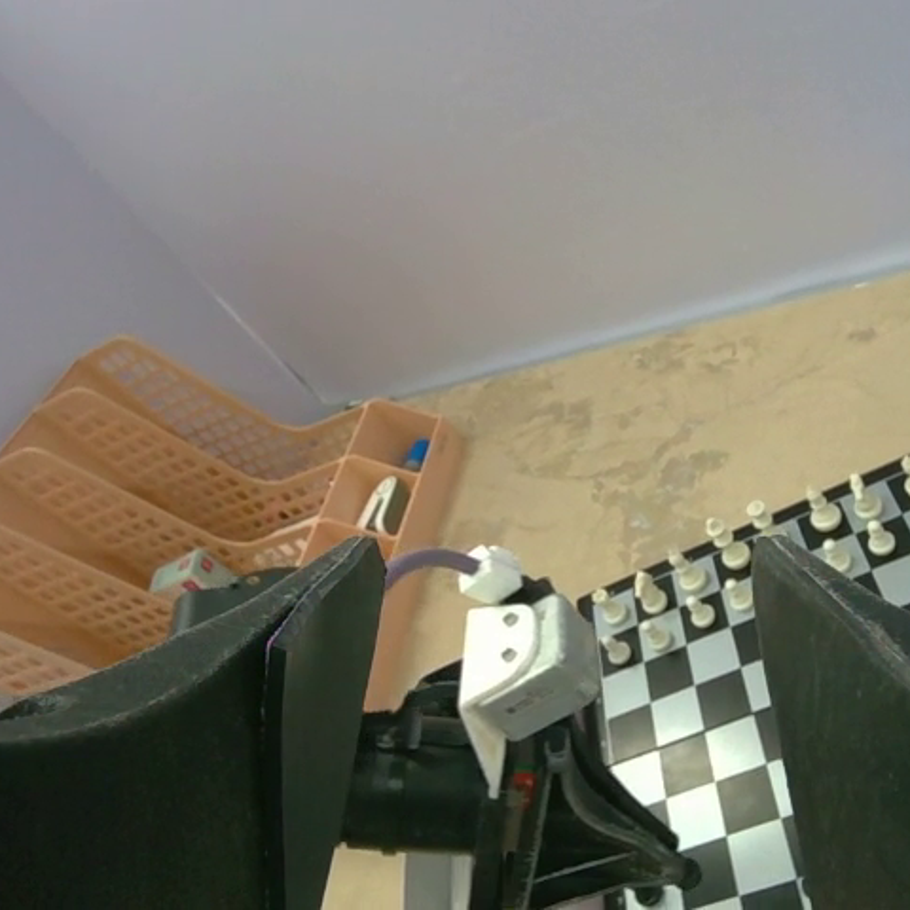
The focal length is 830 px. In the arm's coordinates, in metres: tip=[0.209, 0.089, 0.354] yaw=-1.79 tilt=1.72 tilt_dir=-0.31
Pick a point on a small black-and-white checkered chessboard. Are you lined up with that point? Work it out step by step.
Small black-and-white checkered chessboard: at (685, 706)
Going straight down, the gripper lands: below the image
Offset right in the image ≈ -0.112 m
Offset up in the image ≈ 0.183 m
Image right, in the arm's axes = (cos(yaw), sin(yaw)) = (cos(-1.79), sin(-1.79)) = (-0.217, -0.976)
Image up, in the arm's axes = (-sin(yaw), cos(yaw)) = (0.976, -0.217)
Move = offset right × image right + offset up × image up = -0.112 × (-0.217, -0.976) + 0.183 × (0.976, -0.217) = (0.203, 0.070) m
New position = tip + move = (0.209, 0.089) + (0.203, 0.070) = (0.412, 0.159) m
Distance to move = √(0.203² + 0.070²) = 0.215 m
Lined up (within 0.02 m)? 0.215 ≥ 0.02, so no
